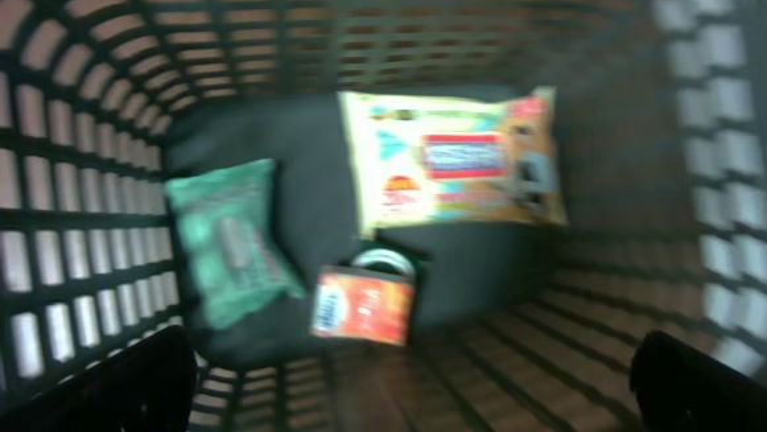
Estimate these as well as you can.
> If something struck the basket at pixel (141, 46) on its left as seen in the photo, would the basket at pixel (141, 46) move toward the edge or the middle of the frame?
the middle
> Pushing the green packet at pixel (242, 271) from its left side in the image, would it travel toward the middle or the edge of the photo?
the middle
